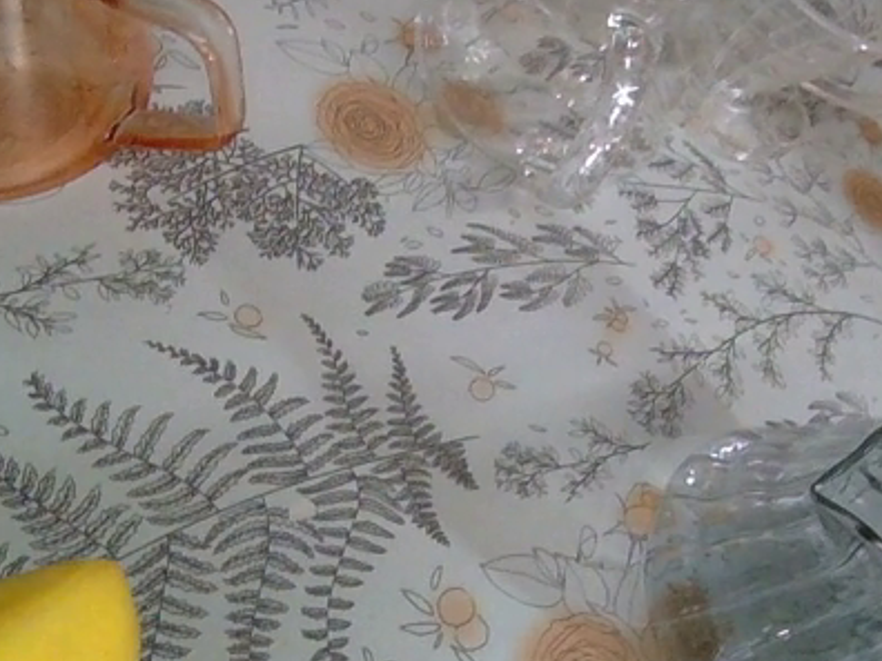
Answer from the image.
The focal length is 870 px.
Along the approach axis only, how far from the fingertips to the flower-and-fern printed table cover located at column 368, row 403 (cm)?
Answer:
roughly 14.1 centimetres
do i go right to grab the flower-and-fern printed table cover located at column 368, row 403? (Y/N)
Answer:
N
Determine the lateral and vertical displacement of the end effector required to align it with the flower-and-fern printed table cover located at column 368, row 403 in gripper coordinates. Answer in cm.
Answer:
left by 5.4 centimetres, down by 7.1 centimetres
